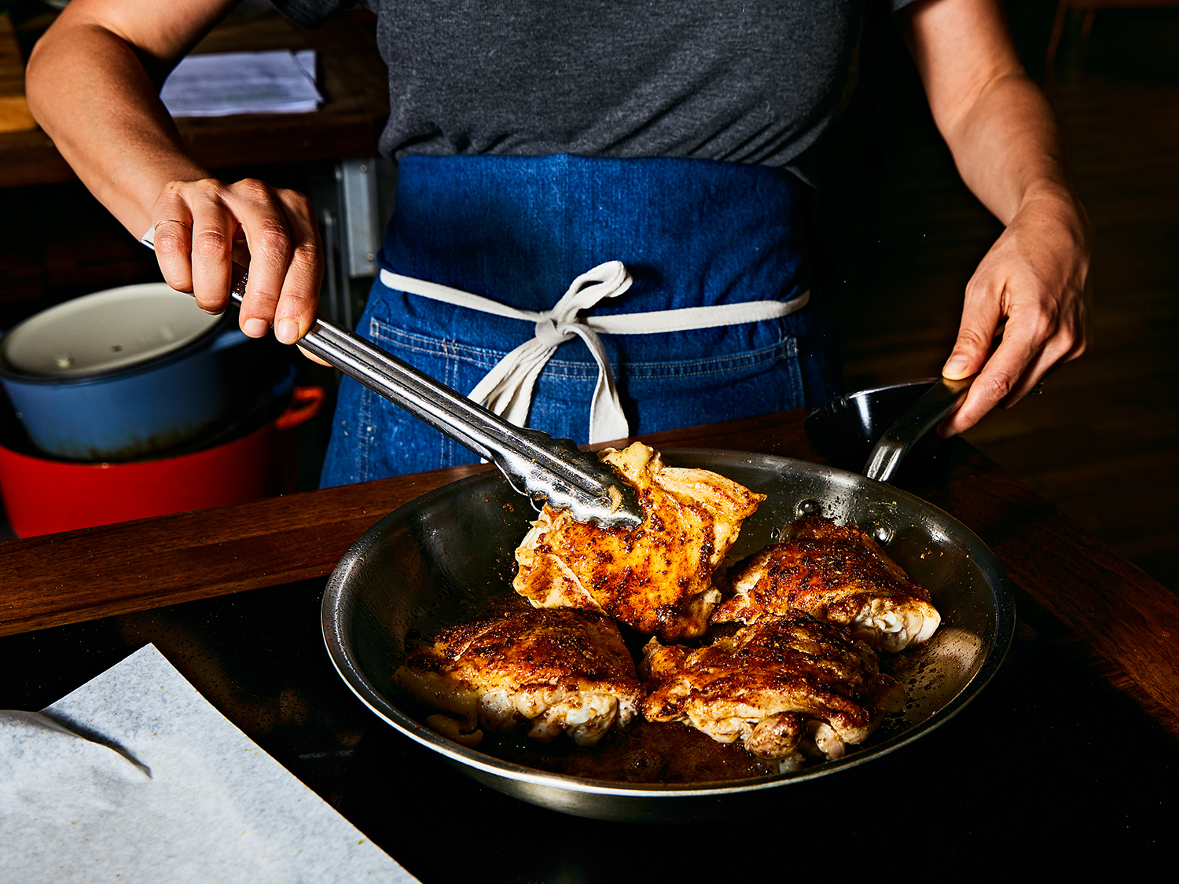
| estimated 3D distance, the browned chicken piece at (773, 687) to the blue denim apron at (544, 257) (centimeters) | 42.3 |
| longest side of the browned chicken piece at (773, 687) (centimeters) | 11.2 |
